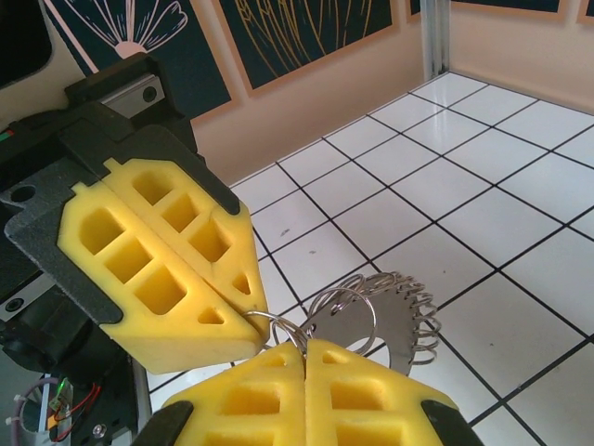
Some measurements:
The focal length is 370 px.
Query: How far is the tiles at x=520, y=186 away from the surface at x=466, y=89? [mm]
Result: 284
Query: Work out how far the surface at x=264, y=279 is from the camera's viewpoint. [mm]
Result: 485
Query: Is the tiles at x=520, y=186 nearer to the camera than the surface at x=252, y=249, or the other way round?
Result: surface at x=252, y=249
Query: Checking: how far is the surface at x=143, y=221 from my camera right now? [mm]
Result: 101
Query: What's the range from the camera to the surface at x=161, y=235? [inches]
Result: 4.0
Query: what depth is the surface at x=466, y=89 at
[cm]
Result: 67.2
